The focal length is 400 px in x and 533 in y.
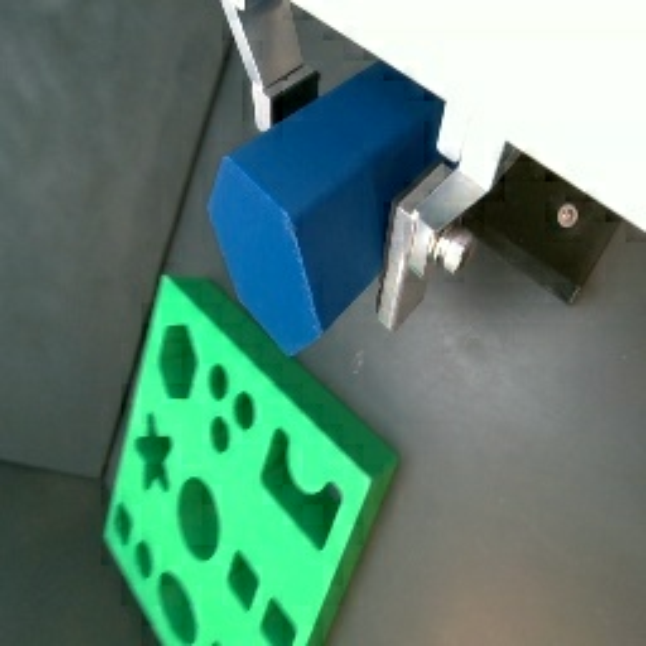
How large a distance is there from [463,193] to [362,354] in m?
0.20

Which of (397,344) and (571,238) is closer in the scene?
(571,238)

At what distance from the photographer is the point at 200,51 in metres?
0.36

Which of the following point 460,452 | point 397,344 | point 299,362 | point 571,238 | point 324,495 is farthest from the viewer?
point 299,362

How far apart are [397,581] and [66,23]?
43.8 centimetres

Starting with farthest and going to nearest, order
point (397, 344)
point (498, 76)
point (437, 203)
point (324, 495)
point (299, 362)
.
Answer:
point (299, 362) > point (324, 495) > point (397, 344) > point (437, 203) > point (498, 76)

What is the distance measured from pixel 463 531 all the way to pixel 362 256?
20.3 centimetres

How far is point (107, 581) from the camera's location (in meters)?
0.43

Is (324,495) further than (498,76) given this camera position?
Yes

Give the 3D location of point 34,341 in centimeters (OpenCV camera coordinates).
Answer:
(-30.7, 1.3, 42.7)

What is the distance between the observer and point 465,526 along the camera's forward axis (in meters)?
0.26

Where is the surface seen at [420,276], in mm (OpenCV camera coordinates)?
(30, -11, 113)

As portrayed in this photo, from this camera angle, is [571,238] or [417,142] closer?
[417,142]

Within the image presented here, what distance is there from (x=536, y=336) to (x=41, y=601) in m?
0.49

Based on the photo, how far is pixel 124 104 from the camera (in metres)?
0.37

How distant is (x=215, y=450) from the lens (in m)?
0.32

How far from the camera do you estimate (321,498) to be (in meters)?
0.31

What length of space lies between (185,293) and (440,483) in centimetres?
23.5

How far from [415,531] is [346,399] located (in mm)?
86

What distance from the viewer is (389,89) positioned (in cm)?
13.8

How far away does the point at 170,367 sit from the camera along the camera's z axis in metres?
0.37

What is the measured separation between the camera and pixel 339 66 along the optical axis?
31.0 cm

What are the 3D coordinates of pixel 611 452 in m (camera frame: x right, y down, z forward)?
(0.166, 0.053, 0.219)
